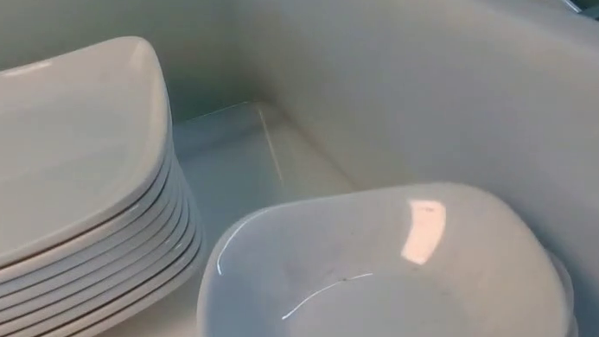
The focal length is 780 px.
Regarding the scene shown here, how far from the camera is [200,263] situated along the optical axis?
397 mm

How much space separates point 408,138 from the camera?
386mm

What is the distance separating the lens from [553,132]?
27.8 cm

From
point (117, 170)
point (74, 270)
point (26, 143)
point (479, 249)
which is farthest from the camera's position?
point (26, 143)

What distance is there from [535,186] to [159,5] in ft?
1.170

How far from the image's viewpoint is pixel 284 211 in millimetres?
317

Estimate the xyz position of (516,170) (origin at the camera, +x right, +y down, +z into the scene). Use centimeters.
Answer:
(8.4, 0.1, 30.5)

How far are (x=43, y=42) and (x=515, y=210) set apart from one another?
37.4 cm

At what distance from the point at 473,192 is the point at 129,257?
15.8 centimetres

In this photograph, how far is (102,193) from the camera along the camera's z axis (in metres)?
0.372

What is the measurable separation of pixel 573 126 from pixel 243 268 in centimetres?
12.9

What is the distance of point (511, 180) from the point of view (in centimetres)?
31.0

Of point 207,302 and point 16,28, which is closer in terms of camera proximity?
point 207,302

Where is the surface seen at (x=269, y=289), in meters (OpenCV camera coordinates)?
(-0.012, 0.047, 0.301)

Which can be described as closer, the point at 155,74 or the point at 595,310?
the point at 595,310

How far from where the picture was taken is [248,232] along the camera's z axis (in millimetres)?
307

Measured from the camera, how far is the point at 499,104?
306mm

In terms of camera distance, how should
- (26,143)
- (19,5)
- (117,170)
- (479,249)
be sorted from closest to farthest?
(479,249)
(117,170)
(26,143)
(19,5)

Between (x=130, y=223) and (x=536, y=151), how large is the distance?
6.93 inches

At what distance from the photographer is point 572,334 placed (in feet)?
0.819

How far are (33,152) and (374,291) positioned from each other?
239 millimetres

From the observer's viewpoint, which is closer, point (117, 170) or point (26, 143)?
point (117, 170)

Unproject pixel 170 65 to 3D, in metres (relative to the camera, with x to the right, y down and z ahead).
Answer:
(-0.097, -0.078, 0.590)
